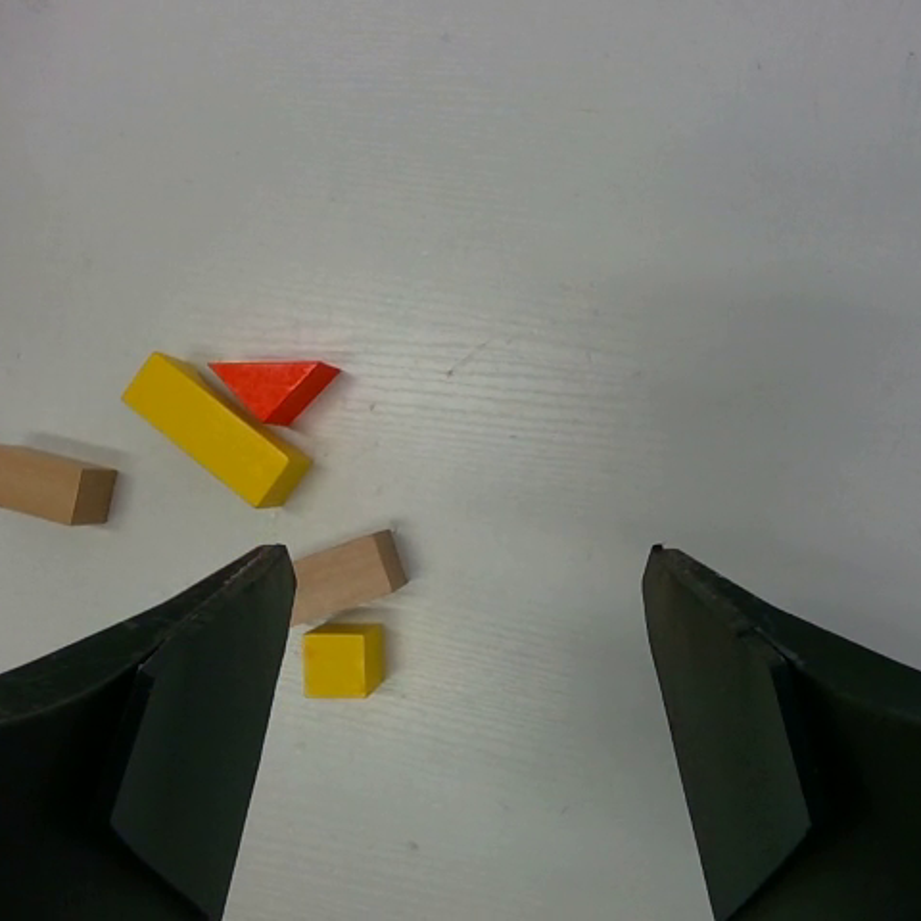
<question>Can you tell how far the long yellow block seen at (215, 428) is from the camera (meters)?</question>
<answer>0.300 m</answer>
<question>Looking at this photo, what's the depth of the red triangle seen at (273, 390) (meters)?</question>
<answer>0.296 m</answer>
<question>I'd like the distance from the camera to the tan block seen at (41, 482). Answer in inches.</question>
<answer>12.3 in</answer>
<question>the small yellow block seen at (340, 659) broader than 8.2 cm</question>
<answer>No</answer>
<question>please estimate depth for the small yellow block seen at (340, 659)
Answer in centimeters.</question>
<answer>28.9 cm</answer>
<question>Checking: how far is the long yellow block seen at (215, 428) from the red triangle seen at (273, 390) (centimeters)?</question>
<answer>2.9 cm</answer>
